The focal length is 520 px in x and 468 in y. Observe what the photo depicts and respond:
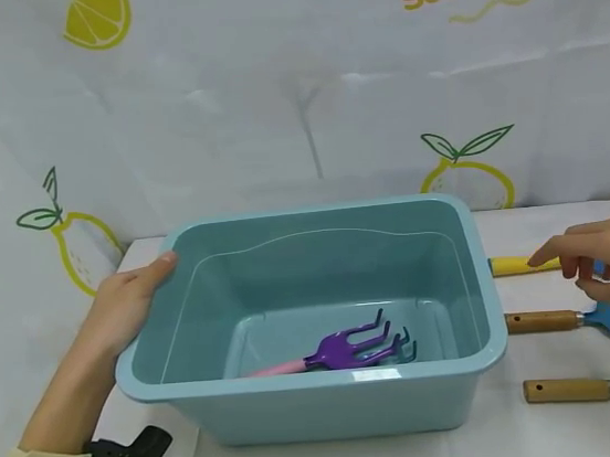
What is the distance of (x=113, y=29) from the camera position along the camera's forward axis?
22.37 inches

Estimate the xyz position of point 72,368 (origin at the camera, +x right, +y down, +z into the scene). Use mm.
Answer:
(-184, 124, 441)

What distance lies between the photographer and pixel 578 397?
0.489m

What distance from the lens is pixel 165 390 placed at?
44.4 centimetres

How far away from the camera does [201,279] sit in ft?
1.948

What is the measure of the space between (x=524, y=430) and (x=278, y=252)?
1.104 ft

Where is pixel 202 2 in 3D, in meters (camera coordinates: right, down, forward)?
(-0.102, -0.253, 0.526)

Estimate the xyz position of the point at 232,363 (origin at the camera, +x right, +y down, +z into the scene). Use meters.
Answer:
(-0.082, 0.174, 0.621)

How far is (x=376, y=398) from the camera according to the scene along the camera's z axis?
49.4cm

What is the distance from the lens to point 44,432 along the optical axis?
41.5 centimetres

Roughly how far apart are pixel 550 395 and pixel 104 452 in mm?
406

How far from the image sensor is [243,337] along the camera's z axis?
64.0 cm

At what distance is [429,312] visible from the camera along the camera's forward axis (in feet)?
2.025

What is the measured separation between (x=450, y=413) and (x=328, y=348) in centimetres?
15.7

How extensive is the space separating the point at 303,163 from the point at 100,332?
0.348 metres

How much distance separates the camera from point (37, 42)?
59.6 centimetres

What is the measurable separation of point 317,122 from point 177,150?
198mm
